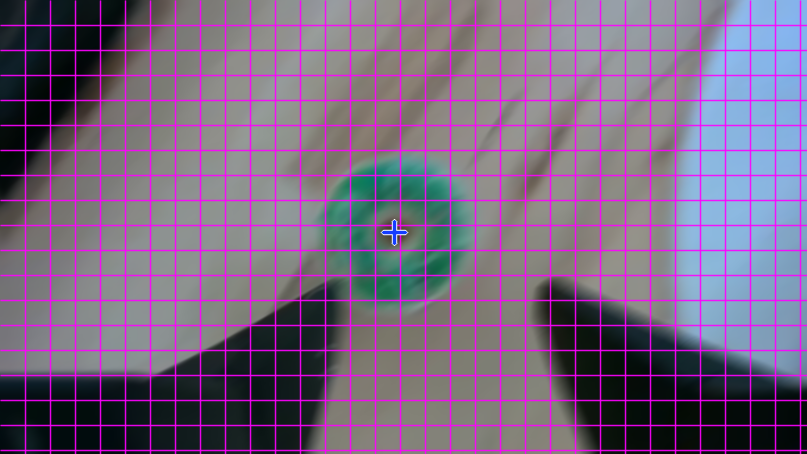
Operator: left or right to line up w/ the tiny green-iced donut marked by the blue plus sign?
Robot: Left.
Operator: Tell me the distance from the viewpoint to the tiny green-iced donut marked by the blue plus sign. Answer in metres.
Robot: 0.127 meters.
